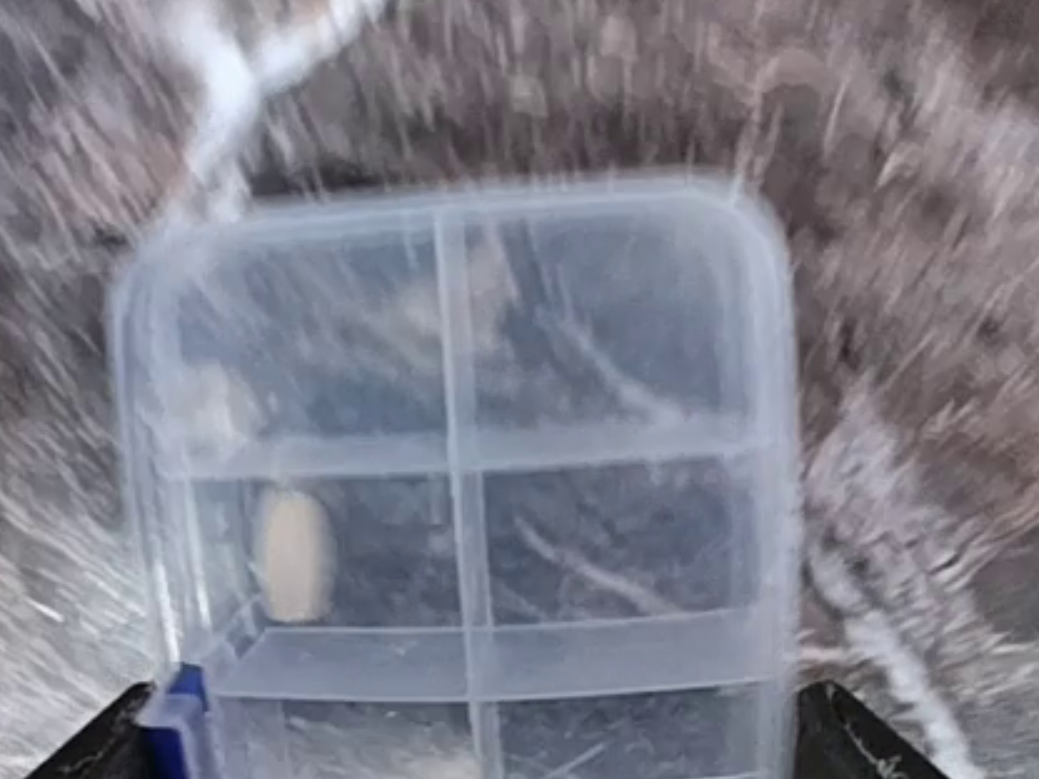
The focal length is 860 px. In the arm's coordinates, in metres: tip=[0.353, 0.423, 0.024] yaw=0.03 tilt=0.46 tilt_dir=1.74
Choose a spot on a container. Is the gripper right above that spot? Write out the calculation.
Container: pixel (463, 453)
Where the gripper would land: (488, 709)
Error right in the picture ≈ -0.003 m
Error up in the picture ≈ 0.034 m
Picture right, in the arm's axes = (cos(yaw), sin(yaw)) = (cos(0.03), sin(0.03)) = (1.000, 0.030)
Picture up, in the arm's axes = (-sin(yaw), cos(yaw)) = (-0.030, 1.000)
Move = error right × picture right + error up × picture up = -0.003 × (1.000, 0.030) + 0.034 × (-0.030, 1.000) = (-0.004, 0.034) m
Goal = tip + move = (0.353, 0.423) + (-0.004, 0.034) = (0.349, 0.457) m
Length of the move = √((-0.004)² + 0.034²) = 0.034 m
Lined up (within 0.02 m)? 0.034 ≥ 0.02, so no
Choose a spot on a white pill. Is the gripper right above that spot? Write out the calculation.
White pill: pixel (295, 558)
Where the gripper would land: (488, 709)
Error right in the picture ≈ -0.024 m
Error up in the picture ≈ 0.020 m
Picture right, in the arm's axes = (cos(yaw), sin(yaw)) = (cos(0.03), sin(0.03)) = (1.000, 0.030)
Picture up, in the arm's axes = (-sin(yaw), cos(yaw)) = (-0.030, 1.000)
Move = error right × picture right + error up × picture up = -0.024 × (1.000, 0.030) + 0.020 × (-0.030, 1.000) = (-0.025, 0.019) m
Goal = tip + move = (0.353, 0.423) + (-0.025, 0.019) = (0.328, 0.442) m
Length of the move = √((-0.025)² + 0.019²) = 0.031 m
Lined up (within 0.02 m)? 0.031 ≥ 0.02, so no
